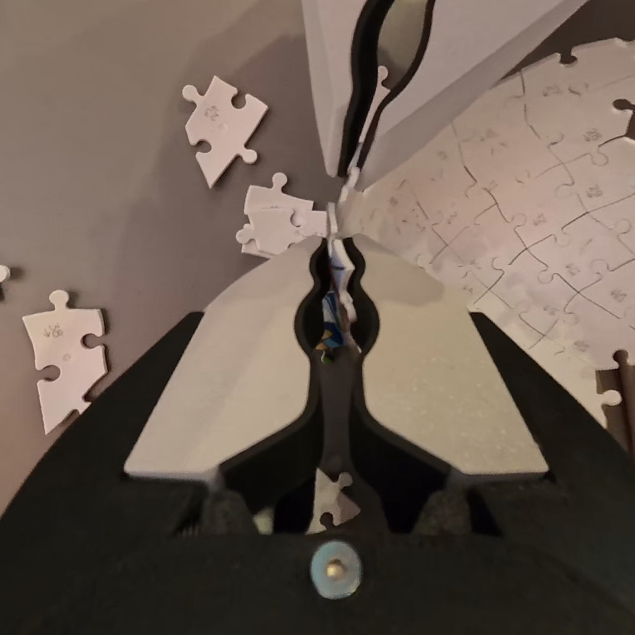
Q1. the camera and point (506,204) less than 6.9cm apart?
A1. No

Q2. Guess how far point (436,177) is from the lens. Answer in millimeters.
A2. 155mm

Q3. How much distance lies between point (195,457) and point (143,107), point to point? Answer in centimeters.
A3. 14.1cm

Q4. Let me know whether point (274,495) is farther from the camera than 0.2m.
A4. No

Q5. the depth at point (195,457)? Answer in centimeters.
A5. 6.9cm

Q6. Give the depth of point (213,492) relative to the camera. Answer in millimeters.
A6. 65mm

